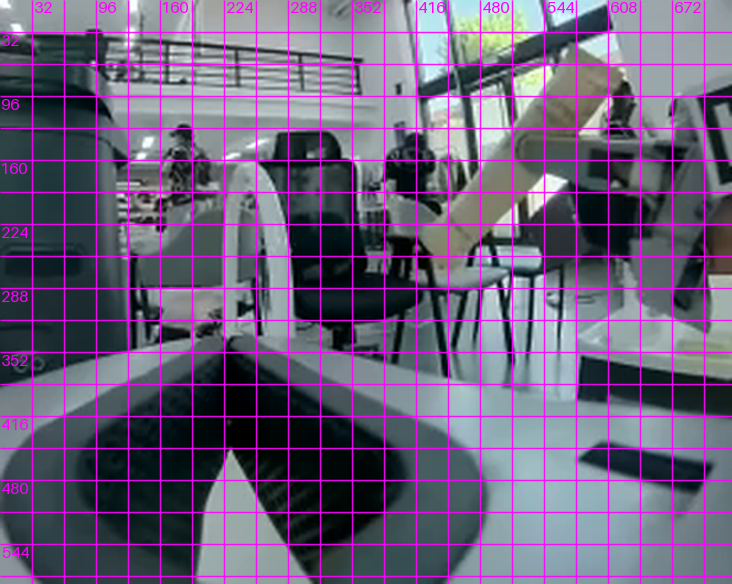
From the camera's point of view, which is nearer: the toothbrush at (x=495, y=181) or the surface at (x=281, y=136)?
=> toothbrush at (x=495, y=181)
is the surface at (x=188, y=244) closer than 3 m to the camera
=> Yes
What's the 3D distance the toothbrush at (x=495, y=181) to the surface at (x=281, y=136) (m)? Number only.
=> 1.63
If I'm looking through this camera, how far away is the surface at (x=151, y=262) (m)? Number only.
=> 1.20
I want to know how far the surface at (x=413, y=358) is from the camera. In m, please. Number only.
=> 2.11
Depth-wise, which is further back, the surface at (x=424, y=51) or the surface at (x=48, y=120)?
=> surface at (x=424, y=51)
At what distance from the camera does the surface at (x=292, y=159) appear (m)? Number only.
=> 1.78
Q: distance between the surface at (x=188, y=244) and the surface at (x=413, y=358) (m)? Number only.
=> 1.28
